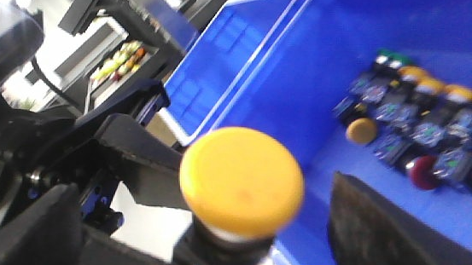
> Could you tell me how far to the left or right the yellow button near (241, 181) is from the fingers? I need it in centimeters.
Right 1.1 cm.
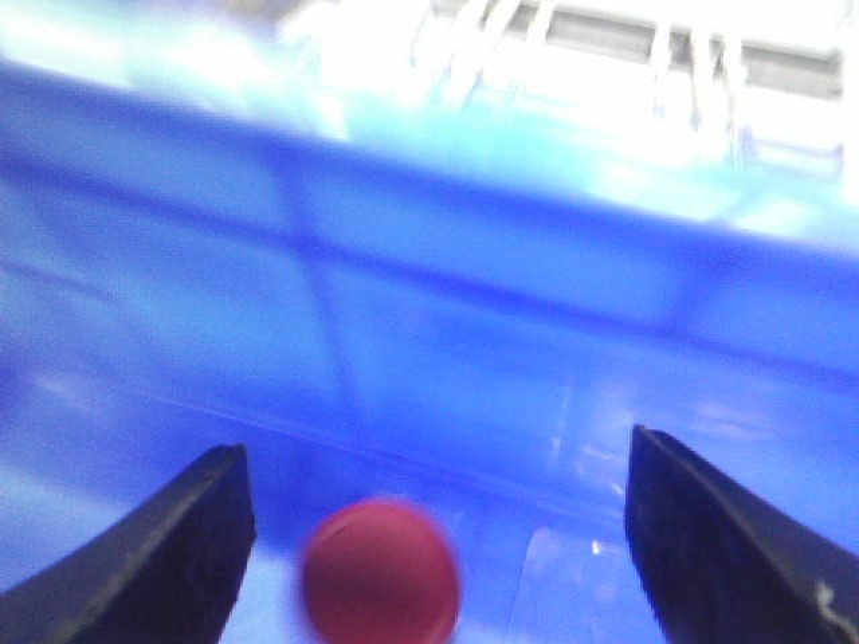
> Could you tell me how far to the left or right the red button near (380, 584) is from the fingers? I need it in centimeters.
Left 1.4 cm.
